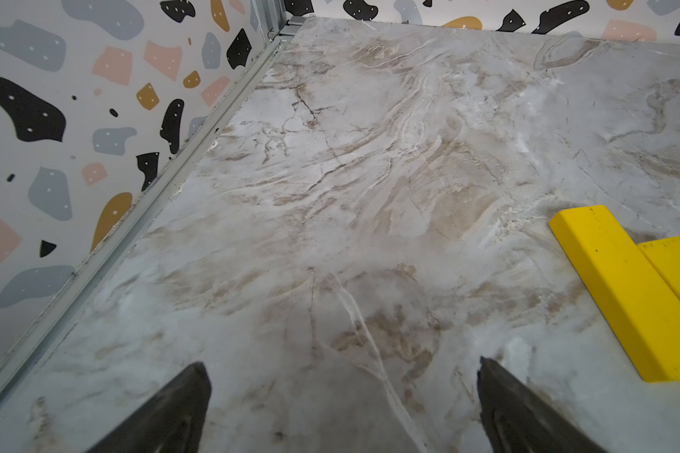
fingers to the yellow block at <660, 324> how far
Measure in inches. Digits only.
6
